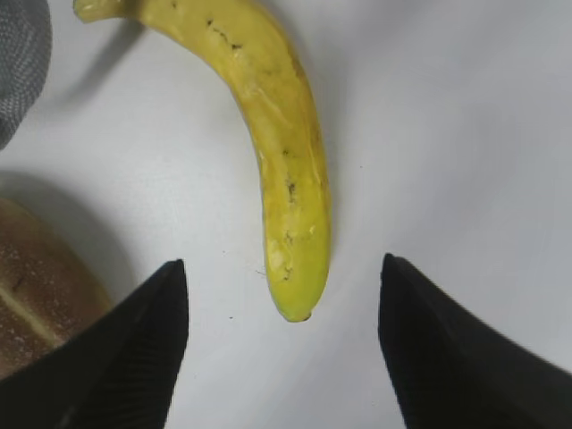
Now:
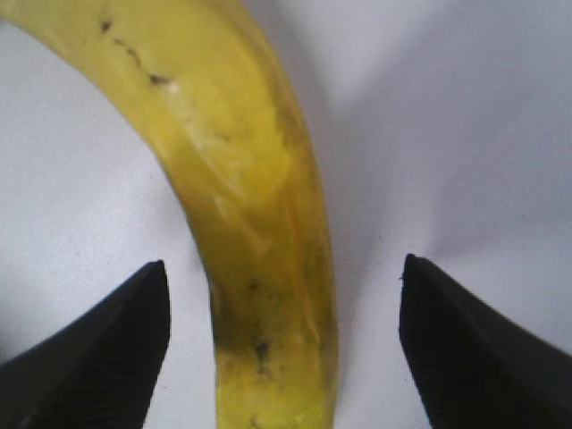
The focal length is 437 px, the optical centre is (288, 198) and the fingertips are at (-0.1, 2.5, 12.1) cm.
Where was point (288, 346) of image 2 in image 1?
[304, 185]
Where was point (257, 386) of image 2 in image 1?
[289, 210]
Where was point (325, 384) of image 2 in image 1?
[325, 209]
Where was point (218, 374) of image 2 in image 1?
[265, 212]
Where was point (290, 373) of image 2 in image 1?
[306, 201]
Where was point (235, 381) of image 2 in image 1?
[276, 212]
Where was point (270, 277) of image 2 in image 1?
[293, 145]
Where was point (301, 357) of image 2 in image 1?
[311, 191]
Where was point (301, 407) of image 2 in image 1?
[313, 221]
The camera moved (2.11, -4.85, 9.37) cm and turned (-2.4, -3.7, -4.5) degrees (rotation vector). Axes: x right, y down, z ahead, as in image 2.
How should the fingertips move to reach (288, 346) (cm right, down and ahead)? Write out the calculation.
Match in image 1: (304, 185)
Lens distortion: small
With the camera's turn undone = (304, 185) rotated by (2.4, 3.7, 4.5) degrees = (334, 169)
Disparity in y = 169 - 346 = -177 px
Pixels from centre = 169 - 198 = -29 px
Depth = (focal length × move down - pixels from centre × move ahead) / disparity = (437 × (-4.85) - (-29) × 9.37) / (-177) = (-2119.45 - (-271.73)) / (-177) = -1847.72 / (-177) = 10.4 cm
Right of the camera = (x - centre x) × depth / focal length = (288 - 288) × 10.4 / 437 = 0.0 cm
Down from the camera = (y - centre y) × depth / focal length = (346 - 198) × 10.4 / 437 = 3.5 cm
From the fingertips = (right, down, depth) - fingertips = (0.0, 3.5, 10.4) - (-0.1, 2.5, 12.1) = (0.1, 1.0, -1.7) cm
Would the fingertips close on that exact spot? yes
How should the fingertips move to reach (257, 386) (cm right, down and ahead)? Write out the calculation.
Match in image 1: (289, 210)
Lens distortion: small
With the camera's turn undone = (289, 210) rotated by (2.4, 3.7, 4.5) degrees = (317, 193)
Disparity in y = 193 - 386 = -193 px
Pixels from centre = 193 - 198 = -5 px
Depth = (focal length × move down - pixels from centre × move ahead) / disparity = (437 × (-4.85) - (-5) × 9.37) / (-193) = (-2119.45 - (-46.85)) / (-193) = -2072.6 / (-193) = 10.7 cm
Right of the camera = (x - centre x) × depth / focal length = (257 - 288) × 10.7 / 437 = -0.8 cm
Down from the camera = (y - centre y) × depth / focal length = (386 - 198) × 10.7 / 437 = 4.6 cm
From the fingertips = (right, down, depth) - fingertips = (-0.8, 4.6, 10.7) - (-0.1, 2.5, 12.1) = (-0.7, 2.1, -1.4) cm
Would the fingertips close on that exact spot? maybe
